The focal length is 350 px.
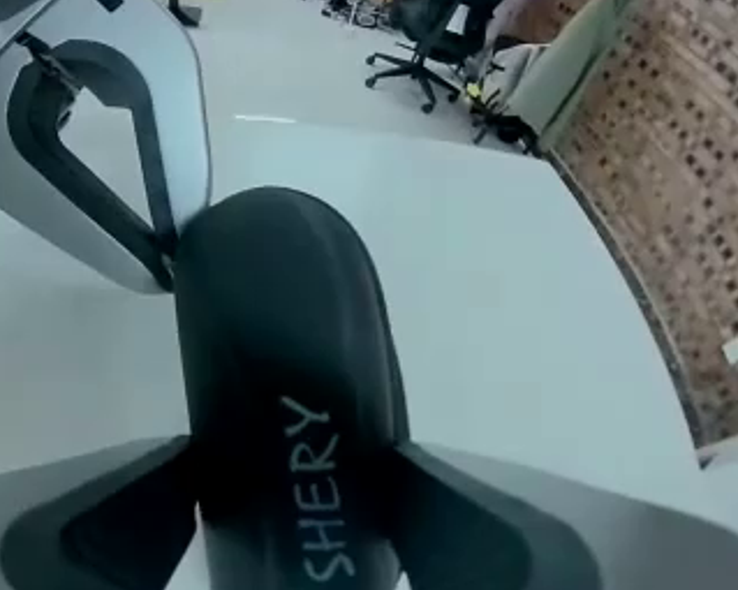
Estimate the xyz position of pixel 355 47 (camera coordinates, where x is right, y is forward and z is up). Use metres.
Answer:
(-0.032, 2.315, 1.869)

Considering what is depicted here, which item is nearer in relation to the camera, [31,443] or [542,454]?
[31,443]

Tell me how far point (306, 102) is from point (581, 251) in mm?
1818

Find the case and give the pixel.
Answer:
(294, 419)

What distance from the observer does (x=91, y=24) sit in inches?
2.75

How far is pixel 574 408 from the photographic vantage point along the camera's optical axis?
23.7 centimetres

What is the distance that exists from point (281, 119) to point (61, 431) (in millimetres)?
1796

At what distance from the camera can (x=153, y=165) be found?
10.0 cm

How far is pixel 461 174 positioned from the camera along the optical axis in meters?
0.33

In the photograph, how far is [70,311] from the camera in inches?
6.20

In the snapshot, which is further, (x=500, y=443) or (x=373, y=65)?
(x=373, y=65)

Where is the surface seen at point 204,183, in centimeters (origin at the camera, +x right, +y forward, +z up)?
(-5.6, 10.8, 3.9)

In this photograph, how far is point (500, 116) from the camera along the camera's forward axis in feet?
6.36

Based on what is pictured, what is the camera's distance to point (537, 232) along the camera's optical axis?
323 millimetres

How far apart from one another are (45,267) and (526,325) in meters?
0.34

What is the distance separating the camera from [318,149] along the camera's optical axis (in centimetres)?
28.1

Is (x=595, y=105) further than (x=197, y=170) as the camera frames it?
Yes

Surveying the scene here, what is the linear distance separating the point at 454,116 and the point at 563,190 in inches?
78.59
